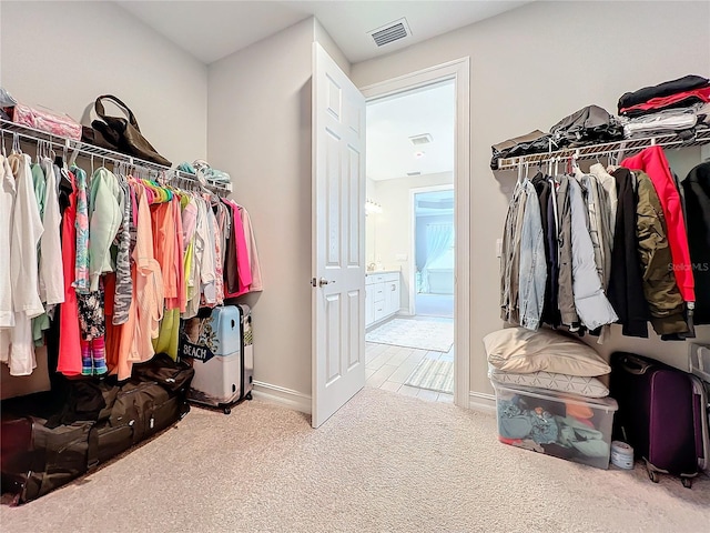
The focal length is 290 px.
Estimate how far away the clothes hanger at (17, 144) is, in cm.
127.5
